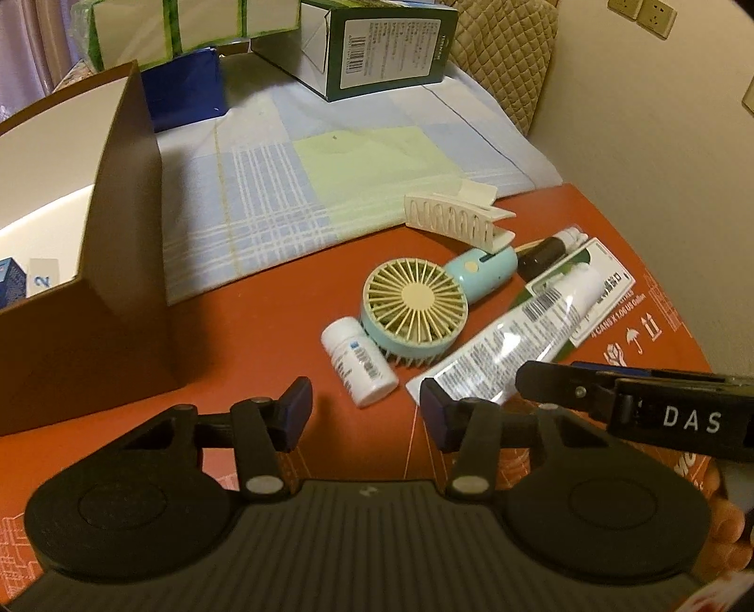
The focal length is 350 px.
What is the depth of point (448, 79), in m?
0.452
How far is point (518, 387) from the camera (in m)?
0.153
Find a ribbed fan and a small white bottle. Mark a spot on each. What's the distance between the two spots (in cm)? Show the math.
Ribbed fan: pixel (415, 311), depth ≈ 19.9 cm
Small white bottle: pixel (358, 360), depth ≈ 18.7 cm
Offset across the image ≈ 4.1 cm
Depth offset = 19.9 - 18.7 = 1.2 cm
Straight-line distance = √(offset across the image² + depth offset²) = √(4.1² + 1.2²) = 4.3 cm
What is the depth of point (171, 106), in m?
0.304
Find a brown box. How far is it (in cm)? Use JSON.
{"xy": [85, 301], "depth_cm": 9.9}
